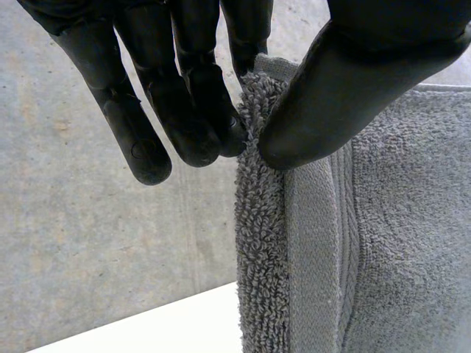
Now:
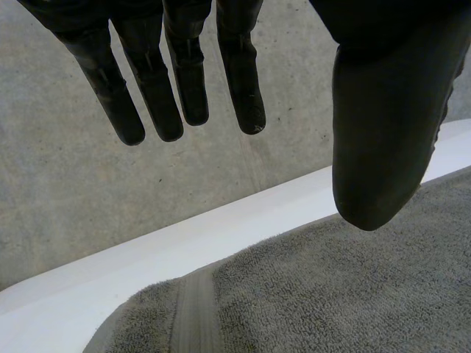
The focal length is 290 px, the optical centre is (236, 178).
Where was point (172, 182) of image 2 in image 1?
[113, 278]
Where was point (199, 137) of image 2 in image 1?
[150, 233]
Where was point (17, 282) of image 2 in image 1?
out of view
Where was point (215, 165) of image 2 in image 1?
[160, 263]
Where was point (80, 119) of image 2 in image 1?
[29, 202]
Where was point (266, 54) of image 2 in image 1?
[221, 166]
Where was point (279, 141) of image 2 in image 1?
[223, 244]
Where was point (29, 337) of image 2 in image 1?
out of view
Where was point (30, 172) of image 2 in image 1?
out of view
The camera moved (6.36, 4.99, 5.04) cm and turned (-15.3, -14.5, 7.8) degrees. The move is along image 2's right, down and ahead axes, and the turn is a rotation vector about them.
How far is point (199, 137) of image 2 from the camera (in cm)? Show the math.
Match in image 1: (150, 233)
Lens distortion: small
With the camera's turn undone = (150, 233) rotated by (15.3, 14.5, -7.8) degrees = (229, 160)
Parallax in x = 229 − 199 = 30 px
Pixels from centre = 229 − 236 = -7 px
Depth = (focal length × move right − pixels from centre × move ahead) ÷ parallax = (290 × 6.36 − (-7) × 5.04) ÷ 30 = (1844.4 − (-35.28)) ÷ 30 = 1879.68 ÷ 30 = 62.7 cm
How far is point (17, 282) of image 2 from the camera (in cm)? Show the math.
Match in image 1: out of view, so can't triangulate
Estimated depth ≈ 54.6 cm
